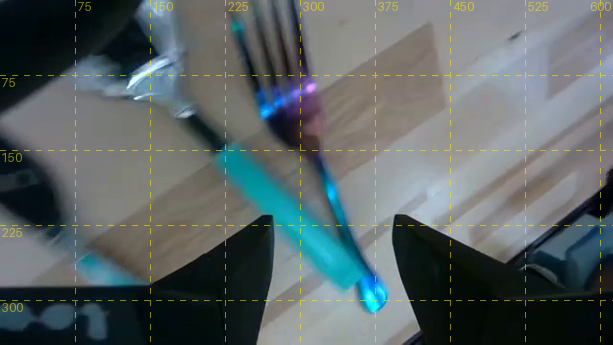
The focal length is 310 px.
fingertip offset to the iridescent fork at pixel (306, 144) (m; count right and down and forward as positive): (-0.01, -0.02, 0.04)
